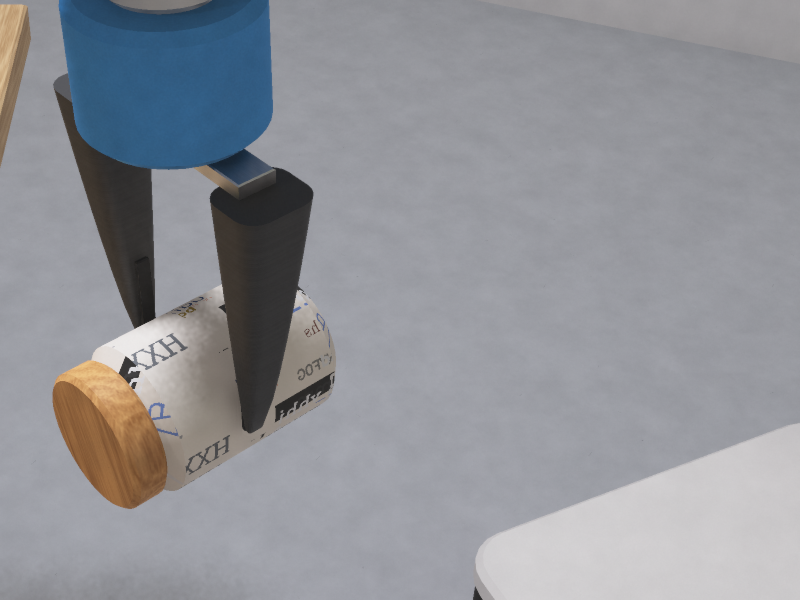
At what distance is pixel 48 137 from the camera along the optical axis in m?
2.54

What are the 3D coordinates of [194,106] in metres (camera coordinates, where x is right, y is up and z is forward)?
(-0.063, 0.059, 0.431)

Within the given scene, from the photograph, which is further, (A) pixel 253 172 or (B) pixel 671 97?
(B) pixel 671 97

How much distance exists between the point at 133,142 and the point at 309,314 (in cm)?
12.7

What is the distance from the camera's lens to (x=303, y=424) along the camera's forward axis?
200.5cm

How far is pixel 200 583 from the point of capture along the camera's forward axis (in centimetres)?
176.9

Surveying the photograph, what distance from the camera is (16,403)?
1999 millimetres

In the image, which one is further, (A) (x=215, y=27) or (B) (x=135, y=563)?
(B) (x=135, y=563)

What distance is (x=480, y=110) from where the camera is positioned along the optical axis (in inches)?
107.01

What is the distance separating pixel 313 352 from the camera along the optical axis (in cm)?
54.1

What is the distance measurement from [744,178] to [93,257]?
118.0 centimetres

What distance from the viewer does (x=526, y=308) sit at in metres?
2.25

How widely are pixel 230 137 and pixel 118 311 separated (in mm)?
1771

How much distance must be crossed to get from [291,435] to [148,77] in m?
1.59

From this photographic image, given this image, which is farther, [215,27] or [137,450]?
[137,450]

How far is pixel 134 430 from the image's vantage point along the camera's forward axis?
1.640 feet

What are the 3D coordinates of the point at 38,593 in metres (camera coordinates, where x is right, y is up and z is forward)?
(-0.445, -0.362, 1.739)
